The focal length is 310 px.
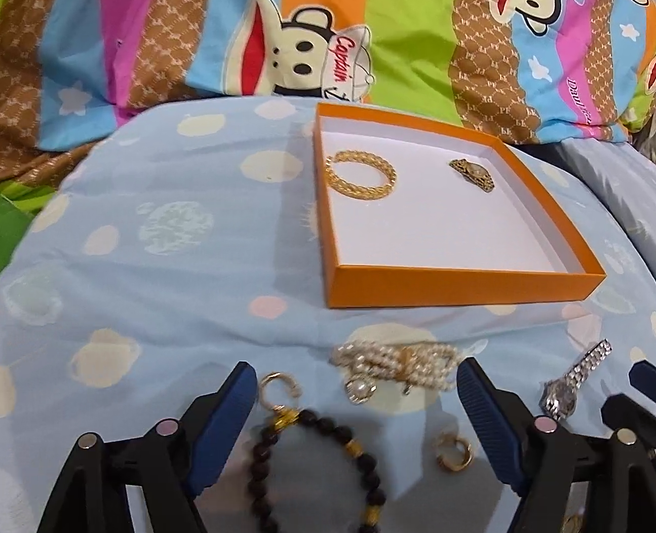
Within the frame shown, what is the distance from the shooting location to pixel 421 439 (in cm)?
11.9

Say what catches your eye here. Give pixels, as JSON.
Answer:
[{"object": "pearl bracelet", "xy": [400, 362]}, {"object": "dark bead bracelet", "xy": [260, 481]}, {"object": "gold hoop earring", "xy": [454, 453]}]

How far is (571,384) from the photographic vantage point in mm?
136

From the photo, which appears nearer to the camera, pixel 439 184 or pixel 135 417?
pixel 135 417

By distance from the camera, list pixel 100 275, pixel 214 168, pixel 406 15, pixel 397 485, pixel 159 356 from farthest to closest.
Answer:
pixel 406 15, pixel 214 168, pixel 100 275, pixel 159 356, pixel 397 485

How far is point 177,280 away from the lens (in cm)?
15.8

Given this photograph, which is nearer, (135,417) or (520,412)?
(520,412)

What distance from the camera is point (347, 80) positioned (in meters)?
0.388

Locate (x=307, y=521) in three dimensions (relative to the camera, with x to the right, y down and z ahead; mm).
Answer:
(-11, 99, 92)

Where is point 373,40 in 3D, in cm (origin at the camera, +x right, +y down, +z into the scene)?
(5.9, -33.5, 36.9)

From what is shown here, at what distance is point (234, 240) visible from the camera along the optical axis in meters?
0.181

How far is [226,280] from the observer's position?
16.2 centimetres

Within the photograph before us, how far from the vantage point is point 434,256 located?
194mm

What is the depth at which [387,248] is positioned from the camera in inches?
7.59

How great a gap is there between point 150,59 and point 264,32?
185 mm

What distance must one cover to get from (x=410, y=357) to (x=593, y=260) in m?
0.178

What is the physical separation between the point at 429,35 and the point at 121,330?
518 mm

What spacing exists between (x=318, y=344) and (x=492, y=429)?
8.9cm
